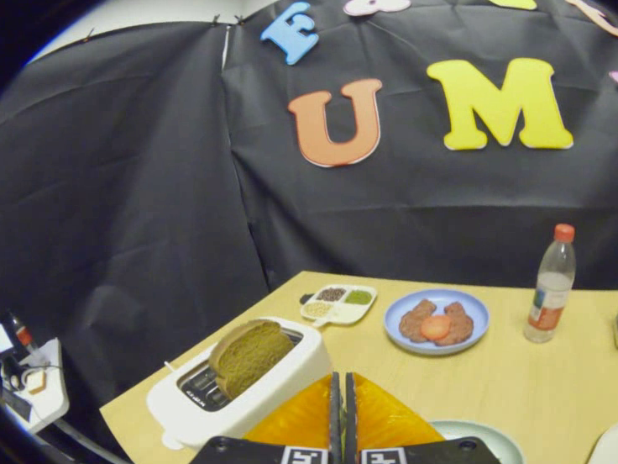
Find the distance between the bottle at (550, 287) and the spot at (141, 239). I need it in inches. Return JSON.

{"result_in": 41.6}

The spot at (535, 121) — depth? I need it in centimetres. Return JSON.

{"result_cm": 44.4}

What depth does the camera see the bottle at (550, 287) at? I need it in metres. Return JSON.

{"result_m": 0.283}

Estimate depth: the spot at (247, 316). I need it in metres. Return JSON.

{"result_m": 0.655}

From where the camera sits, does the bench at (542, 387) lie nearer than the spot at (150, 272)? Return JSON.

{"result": true}

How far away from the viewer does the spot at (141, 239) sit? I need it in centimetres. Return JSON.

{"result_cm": 77.4}

